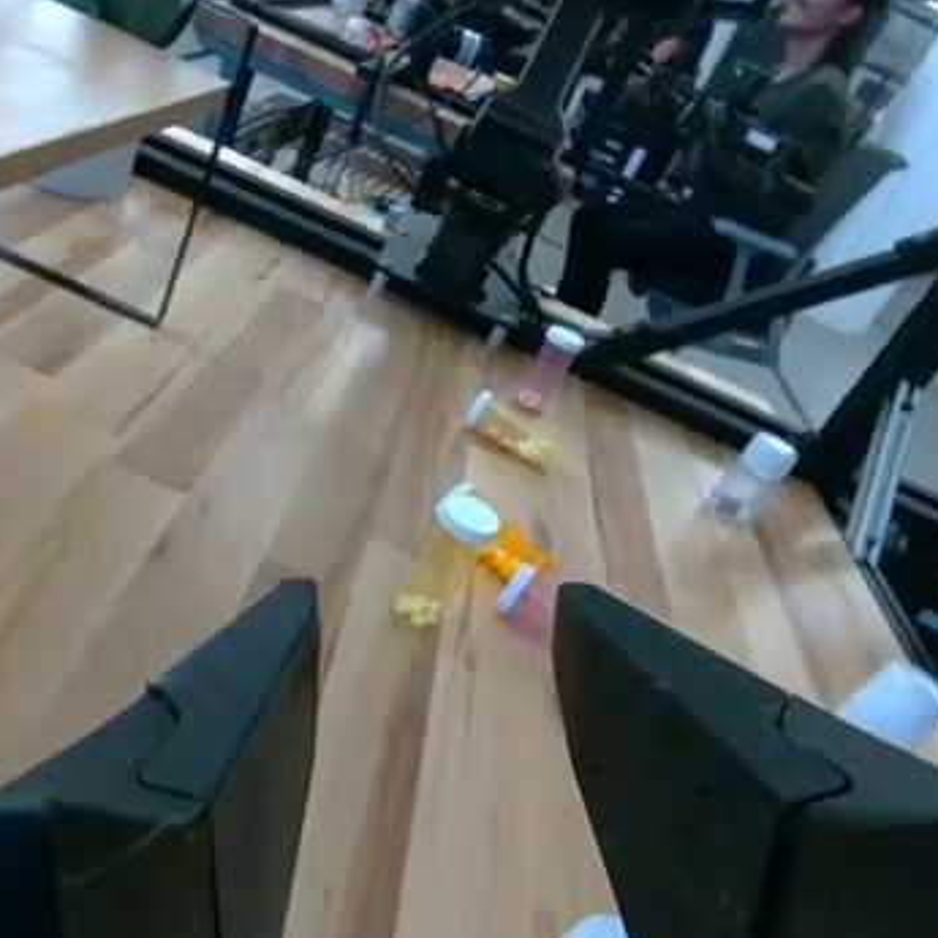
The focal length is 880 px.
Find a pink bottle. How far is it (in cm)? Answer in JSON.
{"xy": [564, 341], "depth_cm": 63.9}
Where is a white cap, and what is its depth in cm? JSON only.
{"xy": [768, 455], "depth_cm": 61.6}
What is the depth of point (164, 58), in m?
0.44
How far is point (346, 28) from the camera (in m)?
1.96
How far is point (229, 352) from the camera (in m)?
0.54
